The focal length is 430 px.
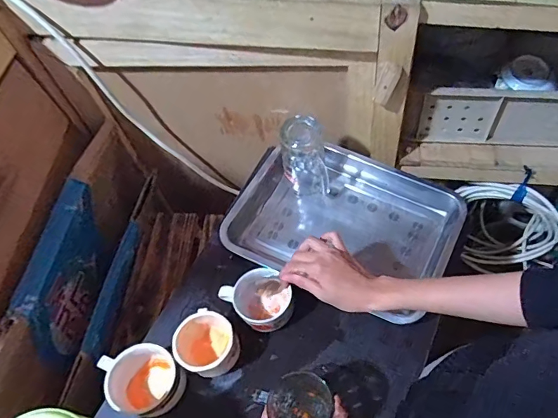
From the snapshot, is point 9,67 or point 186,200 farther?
point 186,200

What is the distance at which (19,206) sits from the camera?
699 millimetres

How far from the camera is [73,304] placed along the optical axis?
79.5 cm

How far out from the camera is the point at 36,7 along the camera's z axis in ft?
2.251

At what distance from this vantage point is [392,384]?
58.8 cm

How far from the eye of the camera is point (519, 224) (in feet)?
4.150

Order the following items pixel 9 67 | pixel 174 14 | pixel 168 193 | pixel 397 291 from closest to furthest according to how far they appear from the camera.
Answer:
pixel 397 291, pixel 174 14, pixel 9 67, pixel 168 193

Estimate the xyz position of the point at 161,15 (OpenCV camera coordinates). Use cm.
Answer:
(-15.7, -26.8, 65.6)

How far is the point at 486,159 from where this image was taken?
2.641ft

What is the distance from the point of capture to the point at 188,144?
2.969ft

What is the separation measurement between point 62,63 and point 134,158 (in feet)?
0.713

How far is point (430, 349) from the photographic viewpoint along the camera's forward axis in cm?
60.3

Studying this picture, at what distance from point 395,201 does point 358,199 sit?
6.6cm

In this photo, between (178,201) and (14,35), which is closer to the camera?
(14,35)

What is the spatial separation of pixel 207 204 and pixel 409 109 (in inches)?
18.76

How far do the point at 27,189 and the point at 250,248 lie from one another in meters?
0.333

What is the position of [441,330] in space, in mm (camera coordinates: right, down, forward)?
(240, 181, 602)

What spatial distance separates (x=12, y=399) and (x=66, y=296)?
0.217 meters

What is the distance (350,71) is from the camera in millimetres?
695

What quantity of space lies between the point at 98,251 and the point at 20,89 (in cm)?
29.2

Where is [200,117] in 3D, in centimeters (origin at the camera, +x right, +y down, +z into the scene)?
(-13.5, -16.5, 83.7)

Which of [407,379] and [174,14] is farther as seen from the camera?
[174,14]

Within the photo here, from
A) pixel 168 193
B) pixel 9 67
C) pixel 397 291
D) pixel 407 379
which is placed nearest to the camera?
pixel 397 291
